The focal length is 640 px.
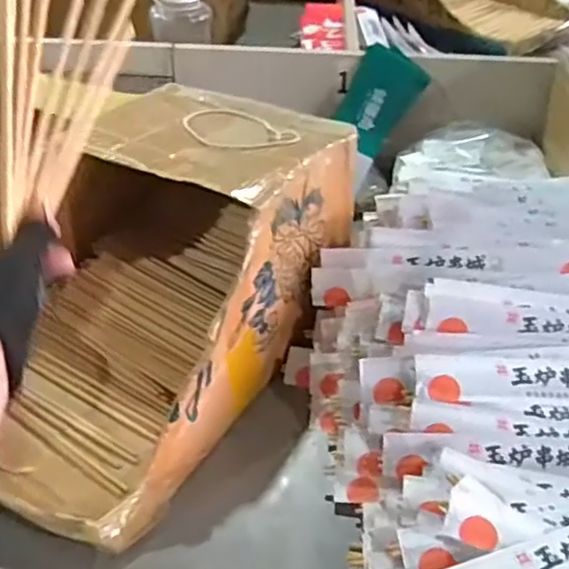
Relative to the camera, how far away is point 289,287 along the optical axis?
2.355 feet

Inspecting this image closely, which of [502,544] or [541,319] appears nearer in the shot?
[502,544]

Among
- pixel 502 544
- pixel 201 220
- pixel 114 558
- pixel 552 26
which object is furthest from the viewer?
pixel 552 26

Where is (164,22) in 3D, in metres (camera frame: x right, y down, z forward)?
(-0.200, -0.440, 1.088)

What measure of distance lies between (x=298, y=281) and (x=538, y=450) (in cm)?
30.4

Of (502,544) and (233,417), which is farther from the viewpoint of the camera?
(233,417)

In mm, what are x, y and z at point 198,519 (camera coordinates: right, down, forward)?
(-79, 216, 590)

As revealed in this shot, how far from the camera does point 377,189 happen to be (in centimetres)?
101.2

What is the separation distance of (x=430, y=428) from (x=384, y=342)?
0.101m

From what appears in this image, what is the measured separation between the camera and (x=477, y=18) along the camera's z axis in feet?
5.051

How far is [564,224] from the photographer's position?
70.6cm

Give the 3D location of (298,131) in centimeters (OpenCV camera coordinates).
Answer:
(1.7, -17.0, 71.9)

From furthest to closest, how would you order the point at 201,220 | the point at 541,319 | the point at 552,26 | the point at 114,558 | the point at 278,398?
the point at 552,26, the point at 201,220, the point at 278,398, the point at 541,319, the point at 114,558

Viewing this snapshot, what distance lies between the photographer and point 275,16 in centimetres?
165.6

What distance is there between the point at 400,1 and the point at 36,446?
1.337 metres

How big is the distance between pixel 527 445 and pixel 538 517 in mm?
67

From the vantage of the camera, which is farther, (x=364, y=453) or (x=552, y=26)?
(x=552, y=26)

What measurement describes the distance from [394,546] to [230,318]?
0.250m

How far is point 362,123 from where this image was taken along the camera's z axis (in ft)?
3.296

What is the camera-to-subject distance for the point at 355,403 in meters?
0.648

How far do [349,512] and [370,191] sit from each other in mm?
565

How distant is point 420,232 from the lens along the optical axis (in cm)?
71.8

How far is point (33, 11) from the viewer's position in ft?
1.432
